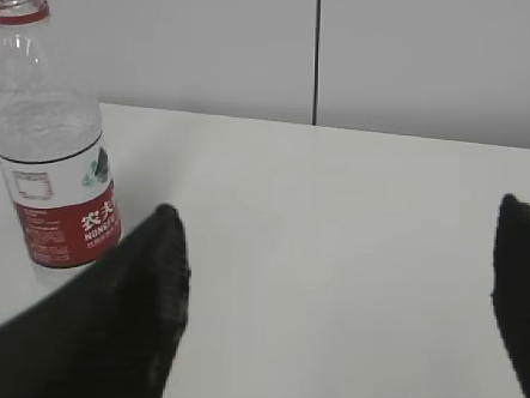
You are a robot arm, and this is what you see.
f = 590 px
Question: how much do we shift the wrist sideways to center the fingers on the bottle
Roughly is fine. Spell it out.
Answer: left by seventeen centimetres

